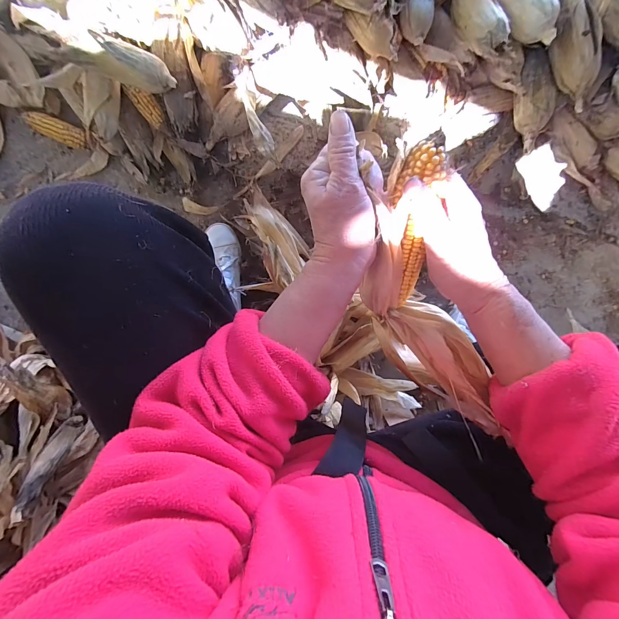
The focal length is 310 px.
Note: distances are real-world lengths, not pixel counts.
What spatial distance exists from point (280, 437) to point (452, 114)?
0.723 m

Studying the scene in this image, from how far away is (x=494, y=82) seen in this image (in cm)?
60.6

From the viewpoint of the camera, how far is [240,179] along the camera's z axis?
0.666 metres

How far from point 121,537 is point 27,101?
34.79 inches

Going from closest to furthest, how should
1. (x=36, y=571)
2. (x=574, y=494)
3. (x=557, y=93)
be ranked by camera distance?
(x=36, y=571), (x=574, y=494), (x=557, y=93)

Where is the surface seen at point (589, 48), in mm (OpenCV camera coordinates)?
(466, -435, 520)

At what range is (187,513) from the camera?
0.594ft

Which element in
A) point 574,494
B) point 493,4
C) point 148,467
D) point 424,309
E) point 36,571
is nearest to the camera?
point 36,571

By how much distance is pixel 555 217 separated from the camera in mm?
671

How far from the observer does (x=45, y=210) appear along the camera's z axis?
8.68 inches

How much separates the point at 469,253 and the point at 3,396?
0.753 metres

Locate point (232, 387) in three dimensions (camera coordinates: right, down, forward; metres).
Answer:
(-0.059, 0.059, 0.239)

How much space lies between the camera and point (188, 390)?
23.9cm

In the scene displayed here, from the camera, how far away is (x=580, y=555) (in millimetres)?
206

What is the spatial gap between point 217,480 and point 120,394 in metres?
0.155

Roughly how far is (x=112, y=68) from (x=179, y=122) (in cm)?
12.4

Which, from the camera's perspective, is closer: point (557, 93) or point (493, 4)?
point (493, 4)

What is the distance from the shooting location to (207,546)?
164 mm

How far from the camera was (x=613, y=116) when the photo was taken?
0.555 metres

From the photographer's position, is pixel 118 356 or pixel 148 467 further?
pixel 118 356

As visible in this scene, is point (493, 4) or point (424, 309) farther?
point (493, 4)

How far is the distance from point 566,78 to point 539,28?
10.0 centimetres

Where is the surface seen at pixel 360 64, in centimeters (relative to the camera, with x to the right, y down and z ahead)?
(9.5, -45.6, 58.0)
